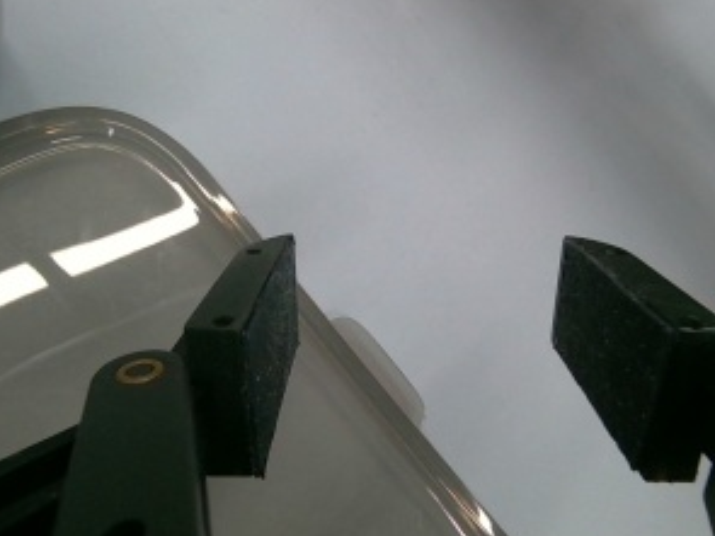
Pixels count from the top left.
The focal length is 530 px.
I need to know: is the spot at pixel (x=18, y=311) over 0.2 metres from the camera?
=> No
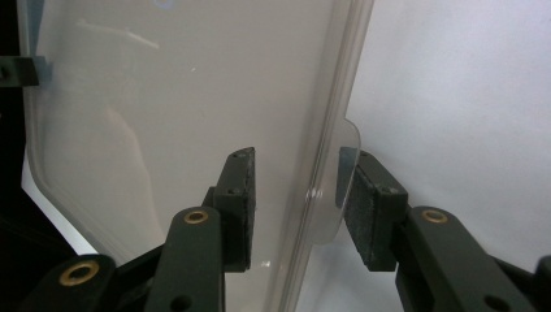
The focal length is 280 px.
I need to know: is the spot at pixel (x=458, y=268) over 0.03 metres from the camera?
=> Yes
